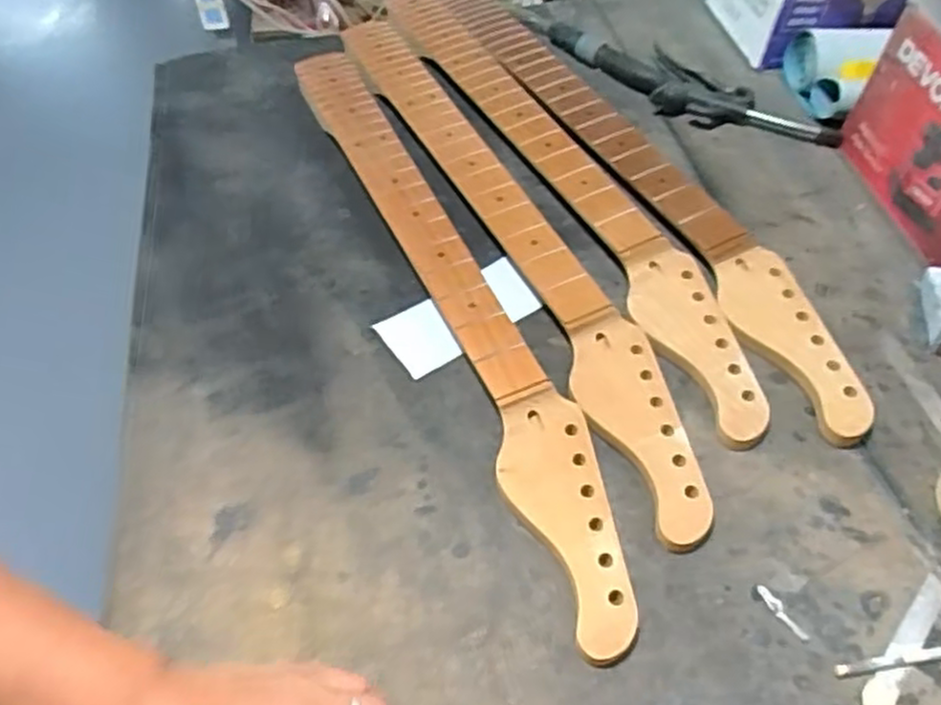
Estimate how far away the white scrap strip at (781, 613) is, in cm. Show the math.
Edges: (758, 584), (805, 641)
Real size ≈ 4.6 cm
Size in the image = √((805 - 758)² + (641 - 584)²) = 74 px
Focal length ≈ 750 px
Distance from the camera = focal length · real size / size in the image = 750 · 4.6 / 74 = 46.6 cm
